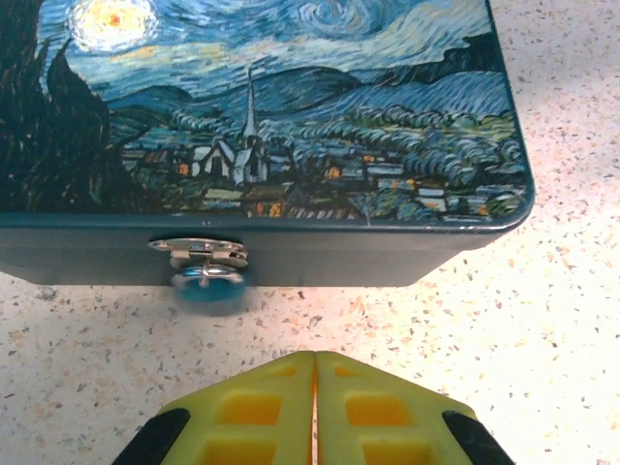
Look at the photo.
Input: Determine the distance from pixel (608, 282) to the padlock near (208, 283).
a. 17.6 cm b. 9.9 cm c. 5.5 cm
Output: a
Input: What's the distance to the padlock near (208, 283) from the camera position?
a. 6.3 cm b. 35.5 cm c. 11.2 cm d. 20.0 cm
Output: c
Input: Distance of pixel (140, 115) from the lens?
a. 20.2 cm b. 9.3 cm c. 44.0 cm
Output: b
Input: How far into the scene is pixel (213, 319), counting from the camera?
a. 15.0 cm b. 31.7 cm
Output: a
